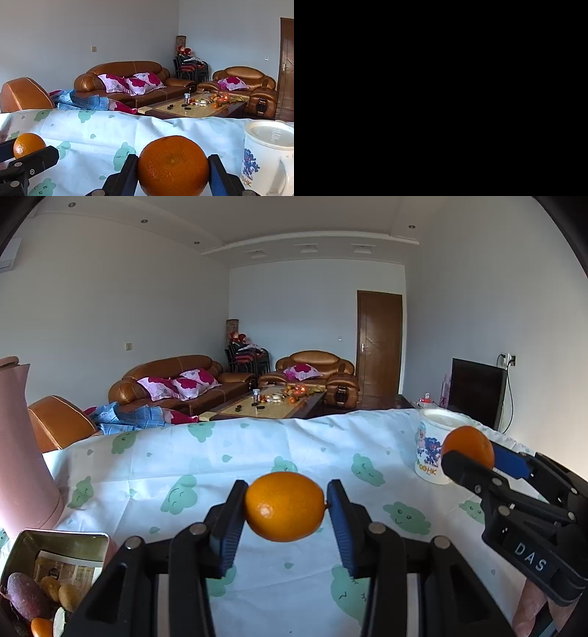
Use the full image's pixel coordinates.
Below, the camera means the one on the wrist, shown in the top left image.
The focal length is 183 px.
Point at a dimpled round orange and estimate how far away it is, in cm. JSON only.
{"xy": [173, 169], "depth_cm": 9.8}
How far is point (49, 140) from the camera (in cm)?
33.6
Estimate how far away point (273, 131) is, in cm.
24.2
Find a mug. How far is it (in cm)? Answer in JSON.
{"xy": [271, 160], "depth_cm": 19.8}
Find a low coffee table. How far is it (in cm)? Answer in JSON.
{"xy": [199, 104], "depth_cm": 193.1}
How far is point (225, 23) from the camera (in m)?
3.83
